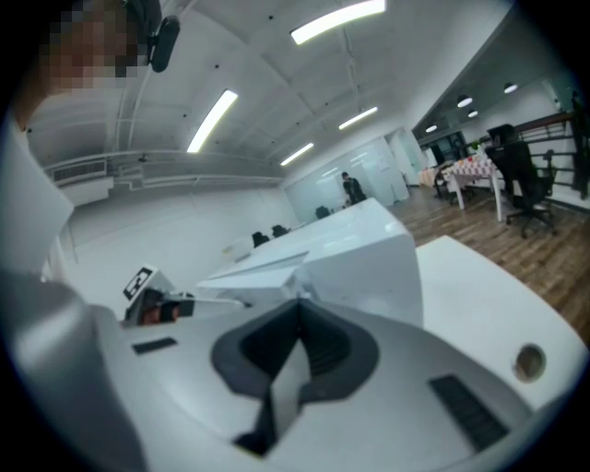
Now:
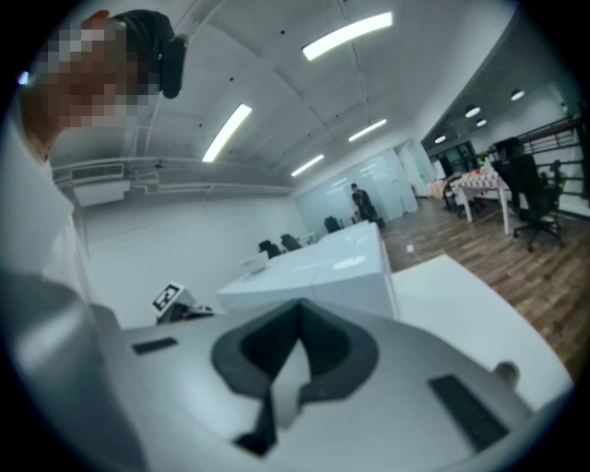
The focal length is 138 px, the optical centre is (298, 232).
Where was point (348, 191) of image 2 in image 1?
[338, 180]
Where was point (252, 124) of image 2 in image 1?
[238, 113]
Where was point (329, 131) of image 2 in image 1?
[319, 119]
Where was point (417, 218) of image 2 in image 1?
[408, 206]
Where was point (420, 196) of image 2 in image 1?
[411, 185]
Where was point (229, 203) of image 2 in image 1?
[217, 195]
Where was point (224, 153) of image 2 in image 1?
[210, 143]
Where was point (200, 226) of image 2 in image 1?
[188, 220]
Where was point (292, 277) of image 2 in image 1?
[280, 259]
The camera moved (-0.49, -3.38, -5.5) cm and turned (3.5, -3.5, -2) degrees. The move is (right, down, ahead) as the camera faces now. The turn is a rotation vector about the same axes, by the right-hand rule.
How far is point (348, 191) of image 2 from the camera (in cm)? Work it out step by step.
Same point in image 1: (338, 180)
Lens distortion: small
With the camera's turn undone = (338, 180) rotated by (-3.5, 3.5, 2) degrees = (348, 190)
Shift in y = 190 - 191 = -1 px, too small to triangulate
Estimated depth ≈ 495.2 cm
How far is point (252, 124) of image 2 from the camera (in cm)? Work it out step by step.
Same point in image 1: (238, 113)
Lens distortion: too large to triangulate
Estimated depth ≈ 277.2 cm
